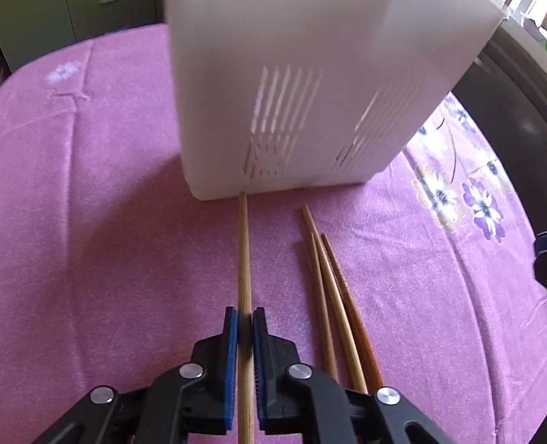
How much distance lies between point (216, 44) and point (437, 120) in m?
0.300

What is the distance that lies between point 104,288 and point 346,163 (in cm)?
15.8

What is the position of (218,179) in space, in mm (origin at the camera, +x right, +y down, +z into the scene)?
(-29, -23, 149)

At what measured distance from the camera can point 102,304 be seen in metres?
0.128

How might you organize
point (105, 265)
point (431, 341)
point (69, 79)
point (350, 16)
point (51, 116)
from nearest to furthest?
point (350, 16), point (105, 265), point (431, 341), point (51, 116), point (69, 79)

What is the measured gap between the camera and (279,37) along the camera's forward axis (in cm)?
7.8

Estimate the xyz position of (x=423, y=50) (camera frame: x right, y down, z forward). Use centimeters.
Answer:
(6.3, -7.1, 8.9)

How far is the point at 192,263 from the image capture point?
15.0 cm

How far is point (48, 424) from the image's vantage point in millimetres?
87

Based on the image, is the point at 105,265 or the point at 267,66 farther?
the point at 105,265

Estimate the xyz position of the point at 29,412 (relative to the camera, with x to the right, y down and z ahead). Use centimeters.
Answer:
(-13.6, 10.6, 8.6)

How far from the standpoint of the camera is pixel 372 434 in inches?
2.32

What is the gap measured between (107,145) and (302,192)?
143mm

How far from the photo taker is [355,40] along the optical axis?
0.083 meters

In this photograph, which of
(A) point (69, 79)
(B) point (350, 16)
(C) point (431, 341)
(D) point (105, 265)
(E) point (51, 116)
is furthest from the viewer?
(A) point (69, 79)

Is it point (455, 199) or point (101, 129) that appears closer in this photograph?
point (101, 129)

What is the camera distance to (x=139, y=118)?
19.0cm

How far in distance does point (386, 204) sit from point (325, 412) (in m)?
0.167

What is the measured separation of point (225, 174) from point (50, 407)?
0.166 m

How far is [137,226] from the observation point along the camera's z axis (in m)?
0.153

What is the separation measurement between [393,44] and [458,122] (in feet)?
0.956

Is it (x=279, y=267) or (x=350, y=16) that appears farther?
(x=279, y=267)

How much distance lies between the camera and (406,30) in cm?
7.9
